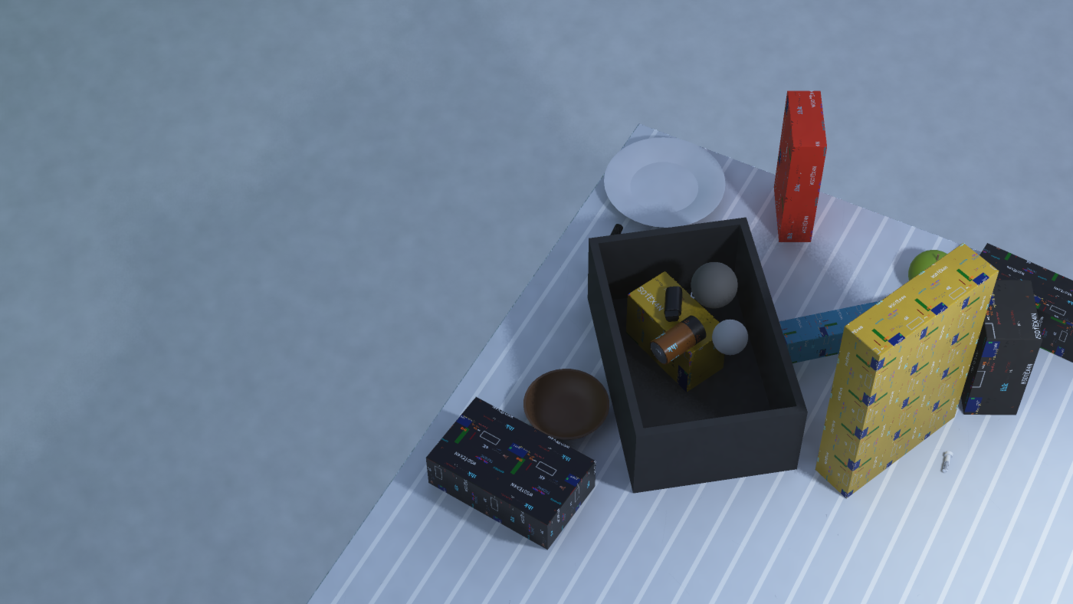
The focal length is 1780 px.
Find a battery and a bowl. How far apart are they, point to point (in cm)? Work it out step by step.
Battery: at (677, 339), depth ≈ 211.8 cm
Bowl: at (566, 404), depth ≈ 219.5 cm
Gap across the image ≈ 15.4 cm
Depth gap = 219.5 − 211.8 = 7.7 cm
Distance = √(gap across the image² + depth gap²) = √(15.4² + 7.7²) = 17.2 cm
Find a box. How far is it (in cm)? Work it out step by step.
Pixel: (511, 472)
Edges: (445, 434), (577, 508)
Size in the image = √((577 − 445)² + (508 − 434)²) = 151 px
True size ≈ 17.9 cm
Distance from the camera = focal length × true size ÷ size in the image = 1780 × 17.9 ÷ 151 = 211.0 cm
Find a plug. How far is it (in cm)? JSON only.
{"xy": [673, 303], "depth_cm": 216.8}
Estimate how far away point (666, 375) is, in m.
2.221
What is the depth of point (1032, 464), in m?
2.138
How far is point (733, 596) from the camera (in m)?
2.032
